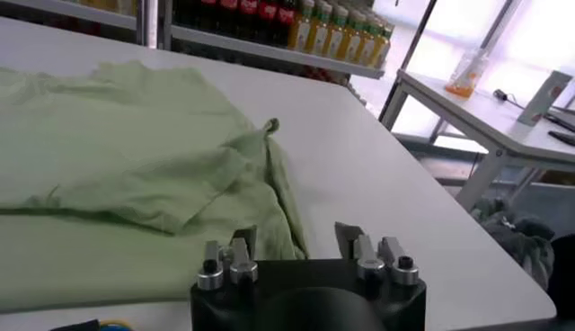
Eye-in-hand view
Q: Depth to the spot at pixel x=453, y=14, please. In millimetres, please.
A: The camera is 1927 millimetres from the spot at pixel x=453, y=14.
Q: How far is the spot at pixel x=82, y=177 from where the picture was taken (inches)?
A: It's about 9.2 inches away.
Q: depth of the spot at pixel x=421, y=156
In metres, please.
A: Approximately 2.482 metres.
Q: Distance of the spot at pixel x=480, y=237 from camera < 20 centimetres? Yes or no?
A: no
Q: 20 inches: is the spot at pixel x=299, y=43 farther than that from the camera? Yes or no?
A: yes
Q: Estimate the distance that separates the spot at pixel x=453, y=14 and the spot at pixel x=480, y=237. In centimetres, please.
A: It's about 209.0 centimetres.
